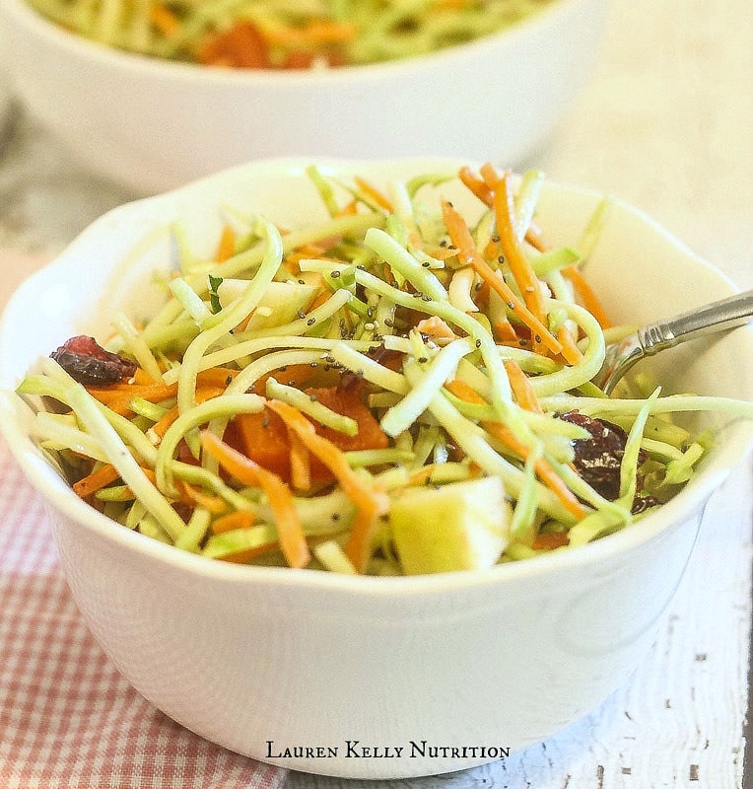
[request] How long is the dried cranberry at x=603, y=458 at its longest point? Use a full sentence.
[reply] The span of the dried cranberry at x=603, y=458 along its longest direction is 1.9 cm.
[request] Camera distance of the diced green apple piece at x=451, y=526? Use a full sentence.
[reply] From the viewpoint of this photo, the diced green apple piece at x=451, y=526 is 20.7 cm away.
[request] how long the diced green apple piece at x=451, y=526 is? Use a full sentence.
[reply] At full length, the diced green apple piece at x=451, y=526 measures close to 1.7 cm.
